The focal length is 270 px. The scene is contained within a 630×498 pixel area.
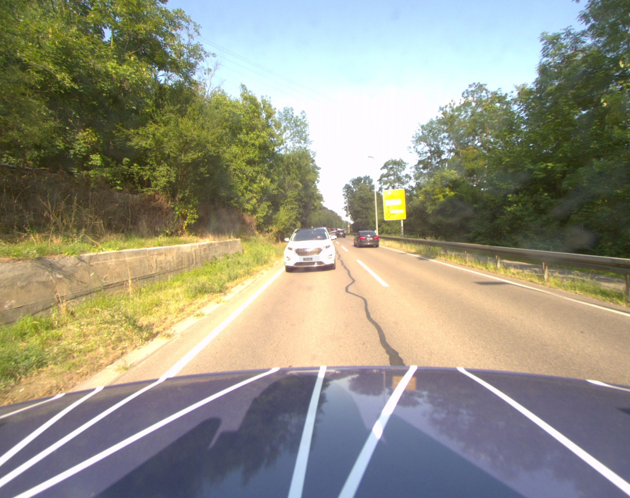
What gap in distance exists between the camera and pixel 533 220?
11284 millimetres

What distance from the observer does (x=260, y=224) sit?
90.2ft

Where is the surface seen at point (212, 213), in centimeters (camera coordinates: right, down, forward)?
(-580, -202, 1521)

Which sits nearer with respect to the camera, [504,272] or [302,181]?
[504,272]

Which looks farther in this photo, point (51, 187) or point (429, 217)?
point (429, 217)

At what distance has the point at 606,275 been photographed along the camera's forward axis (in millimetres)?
5329

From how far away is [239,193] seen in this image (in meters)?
22.4

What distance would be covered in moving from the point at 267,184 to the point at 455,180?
602 inches

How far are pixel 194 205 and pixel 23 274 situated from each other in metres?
8.10

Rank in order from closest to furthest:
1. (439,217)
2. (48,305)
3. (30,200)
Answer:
1. (48,305)
2. (30,200)
3. (439,217)

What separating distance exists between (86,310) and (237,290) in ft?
11.1

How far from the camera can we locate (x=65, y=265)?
17.2 ft

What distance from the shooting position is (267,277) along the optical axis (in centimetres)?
999

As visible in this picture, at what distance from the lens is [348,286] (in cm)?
780

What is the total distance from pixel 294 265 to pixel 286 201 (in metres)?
20.7

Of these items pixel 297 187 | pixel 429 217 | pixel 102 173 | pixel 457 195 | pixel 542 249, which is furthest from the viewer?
pixel 297 187

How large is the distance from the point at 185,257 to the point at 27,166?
579 centimetres

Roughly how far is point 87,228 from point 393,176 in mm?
53212

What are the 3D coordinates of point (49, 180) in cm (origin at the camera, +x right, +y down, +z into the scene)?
(-703, -184, 724)

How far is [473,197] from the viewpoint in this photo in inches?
734

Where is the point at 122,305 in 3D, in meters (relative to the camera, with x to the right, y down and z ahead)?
(-4.26, 1.23, 6.15)

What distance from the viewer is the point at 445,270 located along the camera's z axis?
9.98 meters

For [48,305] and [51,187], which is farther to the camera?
[51,187]
